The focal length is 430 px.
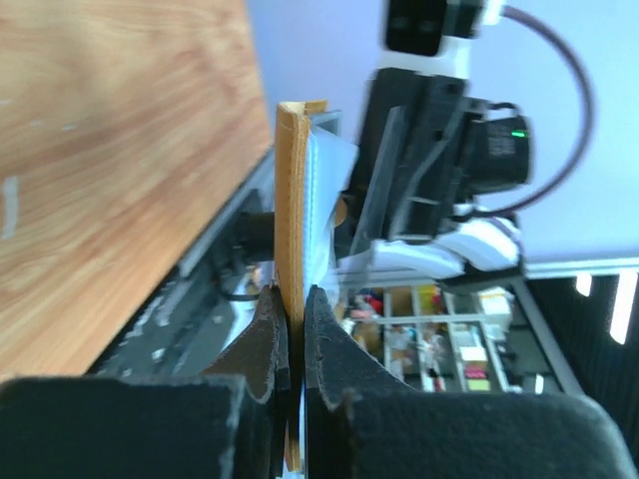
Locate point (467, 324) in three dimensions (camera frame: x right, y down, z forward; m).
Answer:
(1.767, 1.024, 5.216)

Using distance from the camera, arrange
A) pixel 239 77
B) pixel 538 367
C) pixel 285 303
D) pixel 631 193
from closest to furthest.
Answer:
pixel 285 303, pixel 239 77, pixel 631 193, pixel 538 367

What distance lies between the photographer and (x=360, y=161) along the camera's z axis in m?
0.287

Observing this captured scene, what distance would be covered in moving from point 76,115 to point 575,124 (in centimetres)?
74.4

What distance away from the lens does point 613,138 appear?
72.1 cm

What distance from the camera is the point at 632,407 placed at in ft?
12.331

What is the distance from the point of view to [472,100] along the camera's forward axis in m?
0.285

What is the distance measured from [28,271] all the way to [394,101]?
0.232 metres

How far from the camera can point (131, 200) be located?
0.326 meters

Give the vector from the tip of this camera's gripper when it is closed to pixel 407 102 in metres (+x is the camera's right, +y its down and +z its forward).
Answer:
(0.061, -0.103, 0.117)

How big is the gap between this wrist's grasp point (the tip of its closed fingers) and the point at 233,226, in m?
0.380

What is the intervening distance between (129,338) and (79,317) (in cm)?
5.6

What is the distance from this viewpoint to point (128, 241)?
1.043 ft

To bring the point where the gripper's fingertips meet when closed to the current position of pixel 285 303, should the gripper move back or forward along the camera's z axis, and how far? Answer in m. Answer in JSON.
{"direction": "back", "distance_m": 0.031}

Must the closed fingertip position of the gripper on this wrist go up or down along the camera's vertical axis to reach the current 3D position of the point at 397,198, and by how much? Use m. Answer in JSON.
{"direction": "up", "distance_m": 0.040}

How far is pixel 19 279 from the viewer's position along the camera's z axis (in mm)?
221

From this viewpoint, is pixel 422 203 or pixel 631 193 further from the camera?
pixel 631 193

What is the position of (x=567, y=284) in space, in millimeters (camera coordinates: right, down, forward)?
(2663, 491, 4713)

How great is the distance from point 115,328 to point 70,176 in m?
0.108

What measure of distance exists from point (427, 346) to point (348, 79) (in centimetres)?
475.5

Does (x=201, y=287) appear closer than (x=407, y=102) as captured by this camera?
No

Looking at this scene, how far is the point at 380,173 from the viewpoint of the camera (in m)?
0.230

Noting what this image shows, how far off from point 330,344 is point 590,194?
2.732 ft

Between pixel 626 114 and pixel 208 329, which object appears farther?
pixel 626 114

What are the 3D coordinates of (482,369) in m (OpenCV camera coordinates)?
(1.760, 1.412, 4.708)

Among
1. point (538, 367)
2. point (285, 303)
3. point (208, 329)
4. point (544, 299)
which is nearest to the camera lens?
point (285, 303)

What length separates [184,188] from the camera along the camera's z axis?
412 millimetres
